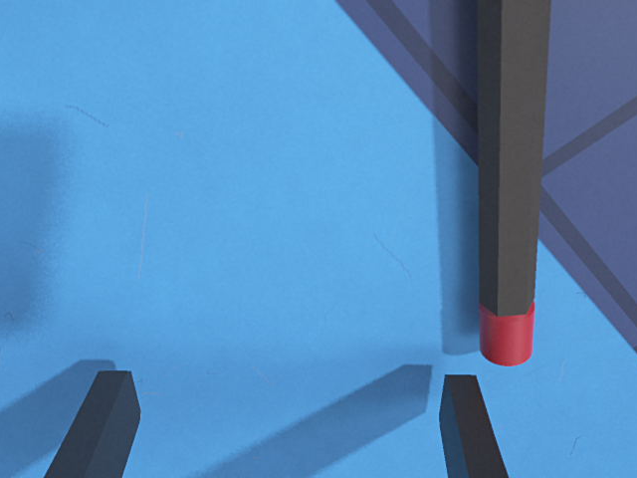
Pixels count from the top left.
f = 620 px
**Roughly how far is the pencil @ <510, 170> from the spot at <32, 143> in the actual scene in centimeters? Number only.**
8.7

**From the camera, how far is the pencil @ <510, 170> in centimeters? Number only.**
10.2

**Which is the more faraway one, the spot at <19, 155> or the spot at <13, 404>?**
spot at <13, 404>

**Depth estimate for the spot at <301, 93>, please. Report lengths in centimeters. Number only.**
10.8

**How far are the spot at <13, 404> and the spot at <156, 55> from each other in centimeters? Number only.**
10.2

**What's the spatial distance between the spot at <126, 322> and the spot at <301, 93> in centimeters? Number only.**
6.8

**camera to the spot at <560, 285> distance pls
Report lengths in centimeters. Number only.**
12.8

